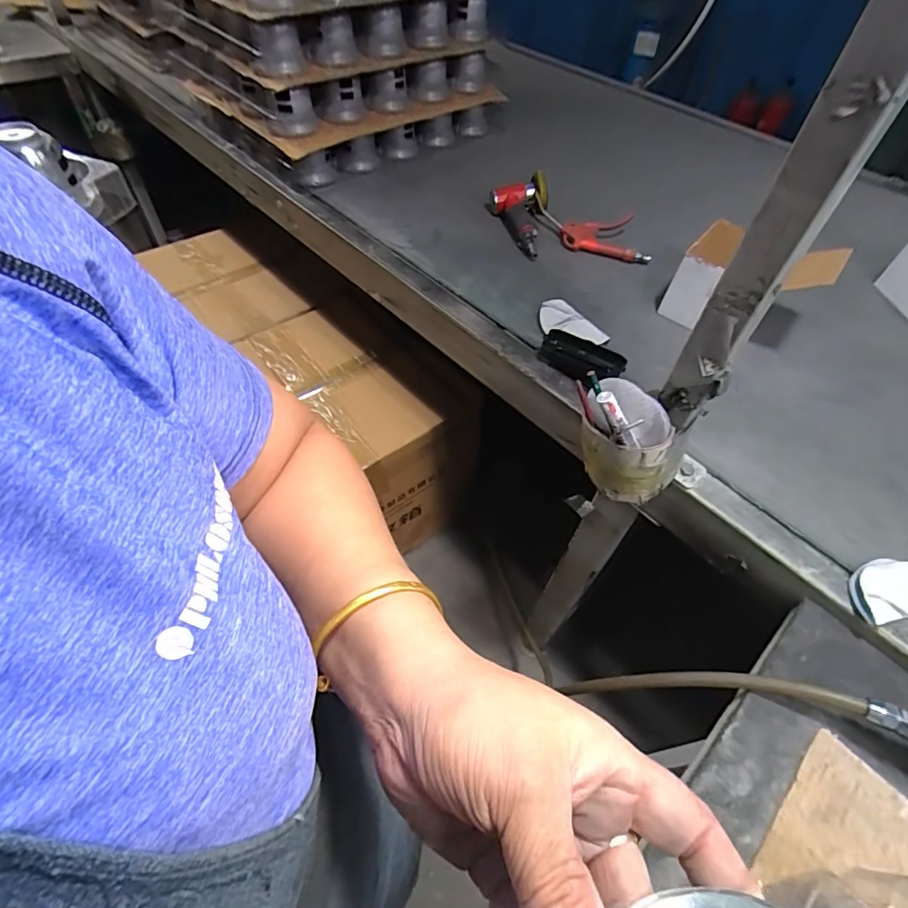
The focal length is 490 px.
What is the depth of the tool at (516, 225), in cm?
84.5
